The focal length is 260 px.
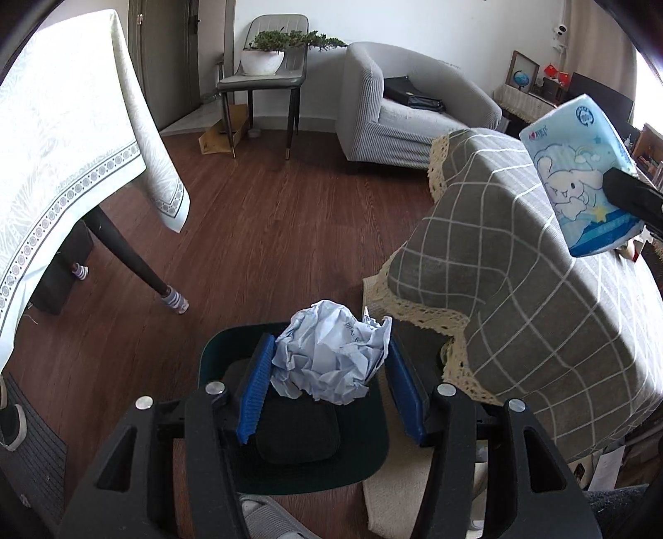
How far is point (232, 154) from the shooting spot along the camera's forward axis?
116.7 cm

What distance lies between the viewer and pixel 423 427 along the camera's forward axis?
0.202 feet

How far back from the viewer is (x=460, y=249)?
0.21 metres

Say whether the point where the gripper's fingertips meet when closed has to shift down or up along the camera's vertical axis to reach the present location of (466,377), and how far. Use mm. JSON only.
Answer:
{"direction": "down", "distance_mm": 52}

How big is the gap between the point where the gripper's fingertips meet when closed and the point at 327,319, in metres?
0.02

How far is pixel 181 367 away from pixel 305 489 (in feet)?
1.52

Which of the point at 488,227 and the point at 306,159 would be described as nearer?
the point at 488,227

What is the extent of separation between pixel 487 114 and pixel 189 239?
1349 millimetres

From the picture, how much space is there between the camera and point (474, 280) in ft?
0.72

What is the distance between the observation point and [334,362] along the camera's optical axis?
0.326 ft

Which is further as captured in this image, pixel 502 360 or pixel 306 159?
pixel 306 159

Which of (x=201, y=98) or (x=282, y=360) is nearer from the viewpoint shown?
(x=282, y=360)

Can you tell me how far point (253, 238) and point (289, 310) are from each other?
30.2cm

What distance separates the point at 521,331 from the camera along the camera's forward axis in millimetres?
141

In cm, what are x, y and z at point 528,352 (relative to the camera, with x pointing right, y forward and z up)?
(14.2, 13.5, -5.6)

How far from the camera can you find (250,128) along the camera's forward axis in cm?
139.3

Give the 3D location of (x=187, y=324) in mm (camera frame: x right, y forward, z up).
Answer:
(-380, 601, -134)

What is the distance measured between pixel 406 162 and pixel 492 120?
484mm

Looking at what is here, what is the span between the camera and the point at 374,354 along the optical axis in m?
0.10

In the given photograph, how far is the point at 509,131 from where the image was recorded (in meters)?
1.09

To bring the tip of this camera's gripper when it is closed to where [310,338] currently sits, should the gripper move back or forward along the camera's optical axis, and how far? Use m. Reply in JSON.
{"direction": "back", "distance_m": 0.020}

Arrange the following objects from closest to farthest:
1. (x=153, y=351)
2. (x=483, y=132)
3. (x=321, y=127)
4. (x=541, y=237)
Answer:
(x=541, y=237)
(x=483, y=132)
(x=153, y=351)
(x=321, y=127)

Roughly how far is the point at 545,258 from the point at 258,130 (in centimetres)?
165.2

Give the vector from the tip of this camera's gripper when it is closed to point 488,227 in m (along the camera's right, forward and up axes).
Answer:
(0.135, 0.053, 0.075)

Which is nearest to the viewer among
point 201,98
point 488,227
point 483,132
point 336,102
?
point 488,227

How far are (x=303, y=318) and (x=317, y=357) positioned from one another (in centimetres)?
2.5

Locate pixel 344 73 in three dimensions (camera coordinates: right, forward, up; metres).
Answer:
(0.071, 0.905, 0.928)
